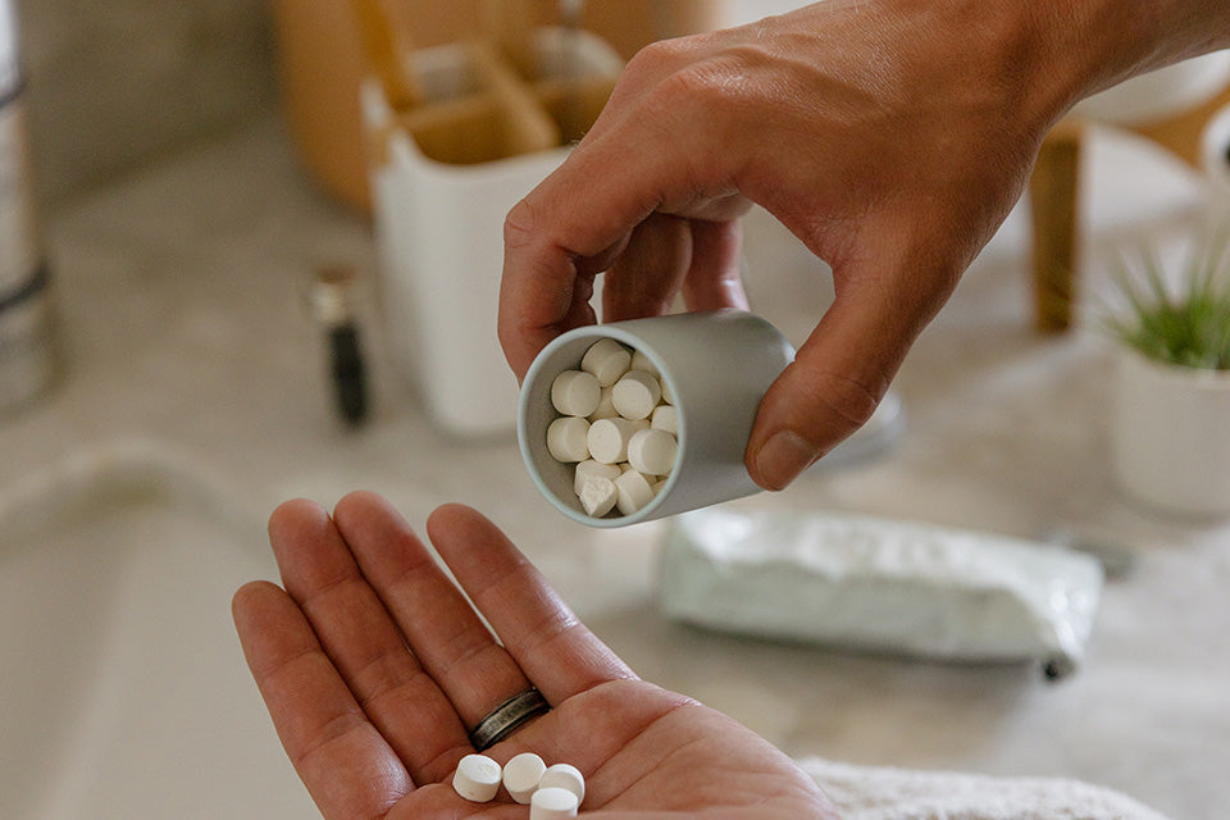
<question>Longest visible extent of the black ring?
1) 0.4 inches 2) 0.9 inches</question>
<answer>2) 0.9 inches</answer>
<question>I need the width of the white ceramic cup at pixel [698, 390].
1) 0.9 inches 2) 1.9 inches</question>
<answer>2) 1.9 inches</answer>
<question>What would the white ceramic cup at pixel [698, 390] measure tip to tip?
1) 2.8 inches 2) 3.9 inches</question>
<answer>1) 2.8 inches</answer>
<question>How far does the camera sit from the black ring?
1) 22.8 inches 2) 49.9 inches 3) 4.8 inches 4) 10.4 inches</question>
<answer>1) 22.8 inches</answer>
